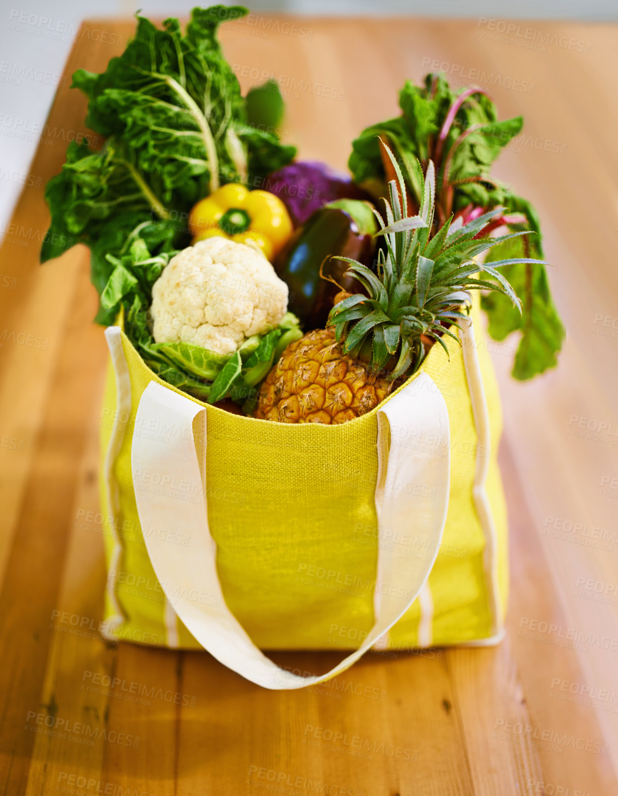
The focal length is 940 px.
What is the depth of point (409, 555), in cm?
80.9
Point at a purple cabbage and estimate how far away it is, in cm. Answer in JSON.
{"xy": [309, 188], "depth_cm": 102.0}
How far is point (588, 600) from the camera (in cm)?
99.9
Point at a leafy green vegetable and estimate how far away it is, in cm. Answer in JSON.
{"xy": [155, 144], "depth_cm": 98.8}
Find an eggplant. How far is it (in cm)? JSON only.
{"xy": [319, 247], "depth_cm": 92.0}
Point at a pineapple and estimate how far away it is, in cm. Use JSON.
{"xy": [386, 314], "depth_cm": 79.7}
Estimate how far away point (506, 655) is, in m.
0.954
